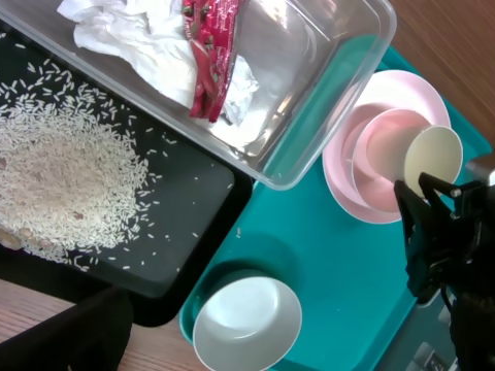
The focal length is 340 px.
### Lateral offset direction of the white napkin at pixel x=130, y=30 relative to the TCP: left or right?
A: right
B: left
B: left

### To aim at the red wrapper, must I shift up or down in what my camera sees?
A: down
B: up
B: up

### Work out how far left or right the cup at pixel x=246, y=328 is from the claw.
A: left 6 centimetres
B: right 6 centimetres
A: left 6 centimetres

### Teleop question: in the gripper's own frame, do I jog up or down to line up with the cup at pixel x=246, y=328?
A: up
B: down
B: down

